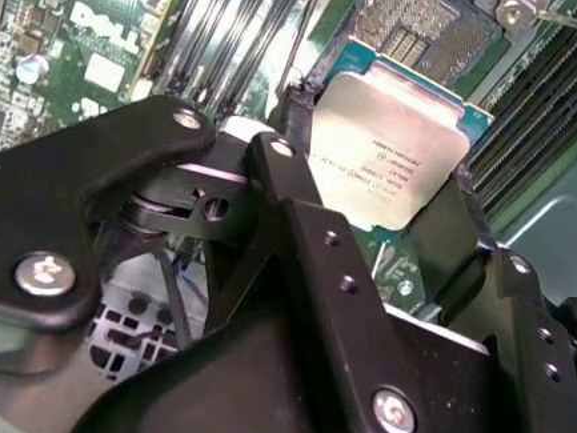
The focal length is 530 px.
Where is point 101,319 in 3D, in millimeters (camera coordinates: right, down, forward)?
(-100, 55, 297)

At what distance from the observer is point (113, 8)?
7.73 inches

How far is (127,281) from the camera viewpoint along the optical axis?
0.31m

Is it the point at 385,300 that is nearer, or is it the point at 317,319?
the point at 317,319

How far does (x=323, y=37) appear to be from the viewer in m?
0.19

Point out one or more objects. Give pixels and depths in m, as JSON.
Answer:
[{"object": "cpu", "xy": [393, 156], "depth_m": 0.143}]

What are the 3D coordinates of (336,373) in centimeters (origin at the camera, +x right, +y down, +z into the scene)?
(0.6, 1.9, 6.5)

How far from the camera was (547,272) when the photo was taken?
0.681 ft

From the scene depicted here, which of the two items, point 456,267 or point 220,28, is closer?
point 456,267

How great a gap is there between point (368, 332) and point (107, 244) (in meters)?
0.05

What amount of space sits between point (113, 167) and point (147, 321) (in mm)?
234

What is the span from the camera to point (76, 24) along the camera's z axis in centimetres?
20.2

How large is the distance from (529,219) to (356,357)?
191 millimetres

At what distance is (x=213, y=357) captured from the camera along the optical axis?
6.7 centimetres

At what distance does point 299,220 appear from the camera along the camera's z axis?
8.6 centimetres

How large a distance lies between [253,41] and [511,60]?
0.319ft

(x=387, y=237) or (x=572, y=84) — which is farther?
(x=572, y=84)

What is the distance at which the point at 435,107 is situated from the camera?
0.14 m
